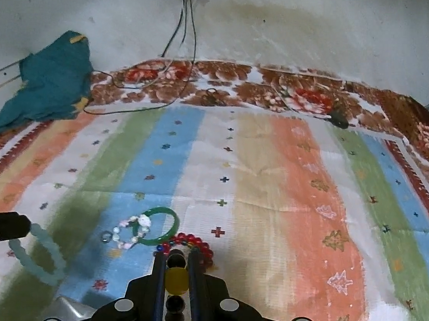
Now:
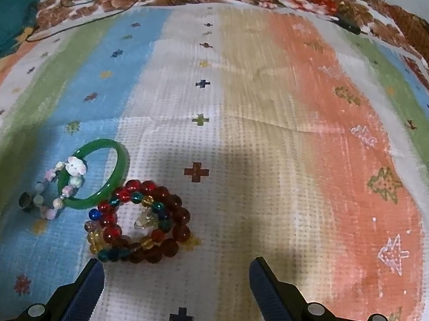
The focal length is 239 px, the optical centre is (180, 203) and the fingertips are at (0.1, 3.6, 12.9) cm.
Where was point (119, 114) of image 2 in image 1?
[171, 193]
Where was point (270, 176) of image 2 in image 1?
[259, 236]
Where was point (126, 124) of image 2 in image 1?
[176, 200]
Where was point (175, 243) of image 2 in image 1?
[204, 267]
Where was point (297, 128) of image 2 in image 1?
[279, 209]
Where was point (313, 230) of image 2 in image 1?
[282, 265]
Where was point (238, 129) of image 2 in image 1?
[243, 210]
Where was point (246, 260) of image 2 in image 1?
[242, 279]
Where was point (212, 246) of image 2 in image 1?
[224, 271]
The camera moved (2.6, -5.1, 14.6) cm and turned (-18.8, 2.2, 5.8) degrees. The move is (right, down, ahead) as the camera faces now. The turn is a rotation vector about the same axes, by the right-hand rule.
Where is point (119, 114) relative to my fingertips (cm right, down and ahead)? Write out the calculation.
Match in image 1: (171, 193)
Lens distortion: too large to triangulate
Estimated depth ≈ 24.0 cm
Right of the camera ≈ -6.6 cm
Down from the camera ≈ -9.7 cm
From the fingertips = (right, down, depth) − fingertips = (-6.6, -9.7, 24.0) − (0.1, 3.6, 12.9) = (-6.7, -13.3, 11.1) cm
If I closed now, would that point be between the fingertips? no
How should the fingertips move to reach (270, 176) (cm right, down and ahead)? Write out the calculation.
Match in image 1: (259, 236)
Lens distortion: too large to triangulate
Estimated depth ≈ 18.7 cm
Right of the camera ≈ 7.5 cm
Down from the camera ≈ -2.2 cm
From the fingertips = (right, down, depth) − fingertips = (7.5, -2.2, 18.7) − (0.1, 3.6, 12.9) = (7.4, -5.8, 5.8) cm
If I closed now, would that point be between the fingertips? no
